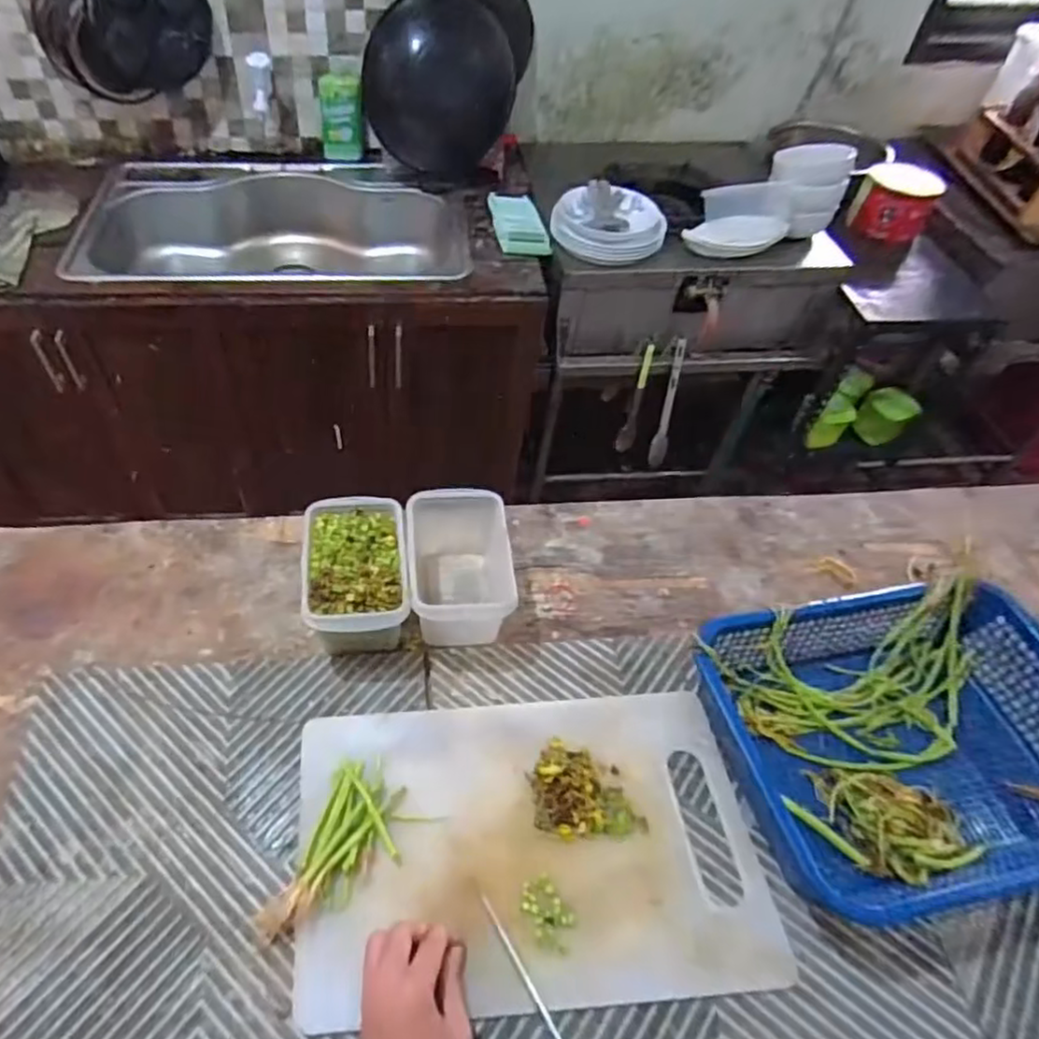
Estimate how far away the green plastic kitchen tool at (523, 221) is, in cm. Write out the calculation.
Edges: (489, 194), (552, 253)
Physical span across the line of sight ≈ 18.6 cm
Span in pixels = √((552 − 489)² + (253 − 194)²) = 86 px
Focal length ≈ 670 px
Depth = focal length × physical span ÷ span in pixels = 670 × 18.6 ÷ 86 = 144.9 cm
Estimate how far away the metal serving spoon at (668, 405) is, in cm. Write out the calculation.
Edges: (684, 338), (653, 469)
Physical span across the line of sight ≈ 28.8 cm
Span in pixels = √((684 − 653)² + (469 − 338)²) = 135 px
Depth = focal length × physical span ÷ span in pixels = 670 × 28.8 ÷ 135 = 142.9 cm
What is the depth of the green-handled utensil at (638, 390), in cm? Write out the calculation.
Edges: (655, 344), (620, 453)
Physical span across the line of sight ≈ 25.0 cm
Span in pixels = √((655 − 620)² + (453 − 344)²) = 114 px
Depth = focal length × physical span ÷ span in pixels = 670 × 25.0 ÷ 114 = 146.9 cm
